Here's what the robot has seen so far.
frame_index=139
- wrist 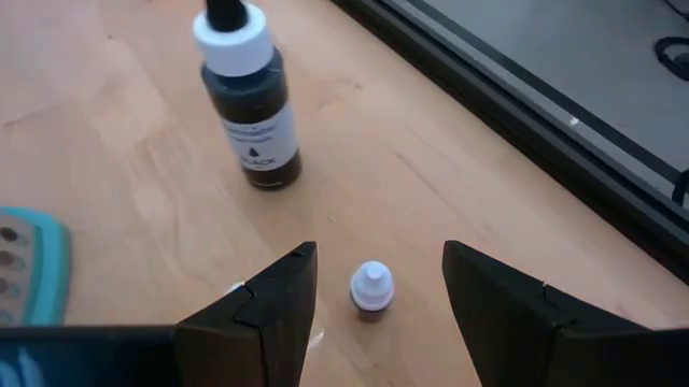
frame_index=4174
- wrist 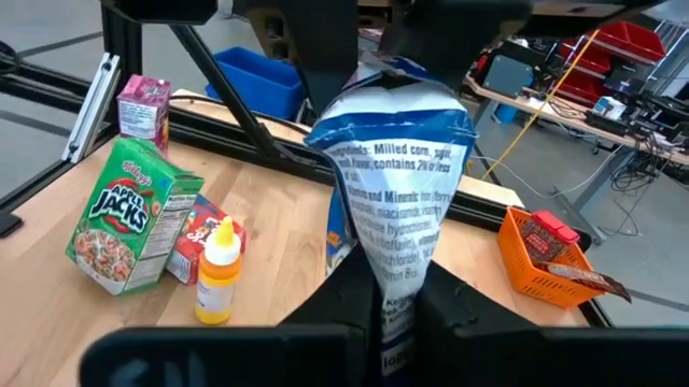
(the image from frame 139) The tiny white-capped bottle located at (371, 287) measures 0.021 m across.
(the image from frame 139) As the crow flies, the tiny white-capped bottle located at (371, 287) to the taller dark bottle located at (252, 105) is 0.092 m.
